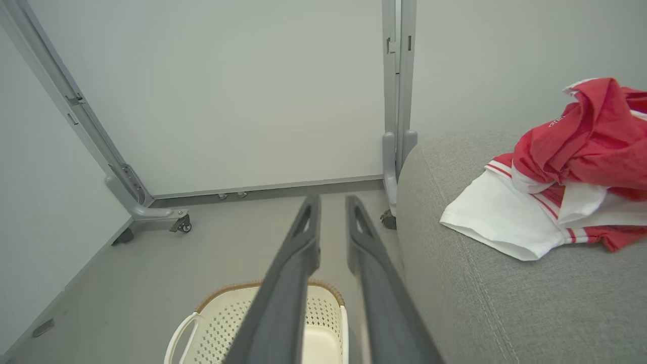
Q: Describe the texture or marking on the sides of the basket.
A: many small holes
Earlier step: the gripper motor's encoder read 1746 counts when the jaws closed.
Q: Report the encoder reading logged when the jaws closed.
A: 1746 counts
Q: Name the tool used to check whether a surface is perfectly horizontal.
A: spirit level
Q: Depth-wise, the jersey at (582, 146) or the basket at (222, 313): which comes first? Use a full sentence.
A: The jersey at (582, 146) and the basket at (222, 313) differ in depth, and the closer of them is the jersey.
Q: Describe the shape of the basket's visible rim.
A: rounded, curved
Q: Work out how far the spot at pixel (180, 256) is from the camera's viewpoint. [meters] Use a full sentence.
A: The z-distance from the camera to the spot at pixel (180, 256) is 0.861m.
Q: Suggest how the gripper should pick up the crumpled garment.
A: pinch a raised fold and lift gently
